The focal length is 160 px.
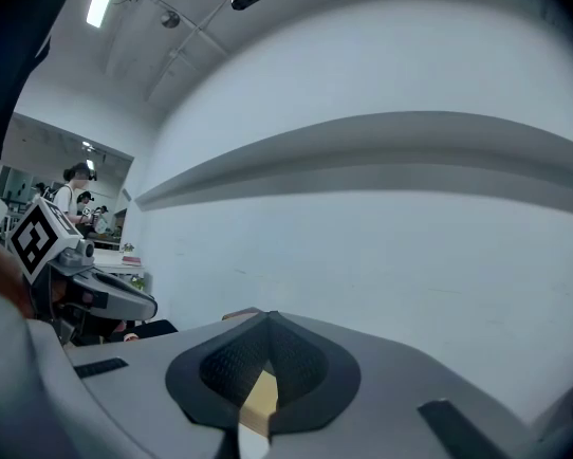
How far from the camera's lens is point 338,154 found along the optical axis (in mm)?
555

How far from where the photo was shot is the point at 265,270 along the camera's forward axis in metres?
0.61

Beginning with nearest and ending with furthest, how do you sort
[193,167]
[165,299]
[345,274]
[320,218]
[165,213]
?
1. [345,274]
2. [320,218]
3. [193,167]
4. [165,299]
5. [165,213]

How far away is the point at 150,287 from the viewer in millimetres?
1154

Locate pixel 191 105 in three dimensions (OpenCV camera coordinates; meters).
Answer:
(-0.914, -1.243, 1.210)

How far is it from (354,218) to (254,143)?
1.464ft

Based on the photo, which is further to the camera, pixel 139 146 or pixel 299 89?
pixel 139 146

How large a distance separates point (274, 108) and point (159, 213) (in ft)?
4.81

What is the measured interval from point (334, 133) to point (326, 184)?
0.17 m

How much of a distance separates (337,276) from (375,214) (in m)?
0.22

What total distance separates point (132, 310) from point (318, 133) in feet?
1.95

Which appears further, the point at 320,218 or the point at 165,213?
the point at 165,213

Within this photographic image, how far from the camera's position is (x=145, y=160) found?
5.707ft

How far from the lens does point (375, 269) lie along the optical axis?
0.43 m

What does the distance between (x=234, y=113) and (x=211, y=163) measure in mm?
289

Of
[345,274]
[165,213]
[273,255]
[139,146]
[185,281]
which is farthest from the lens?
[139,146]

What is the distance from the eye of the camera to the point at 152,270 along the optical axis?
3.842 ft

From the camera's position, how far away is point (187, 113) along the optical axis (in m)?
1.19

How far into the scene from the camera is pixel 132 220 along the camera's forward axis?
1.71m

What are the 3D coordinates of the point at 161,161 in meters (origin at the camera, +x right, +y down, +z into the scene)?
(-1.205, -0.674, 1.241)

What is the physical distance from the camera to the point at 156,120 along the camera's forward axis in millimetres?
1780

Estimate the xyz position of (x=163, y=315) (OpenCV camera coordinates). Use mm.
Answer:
(-949, 673, 958)
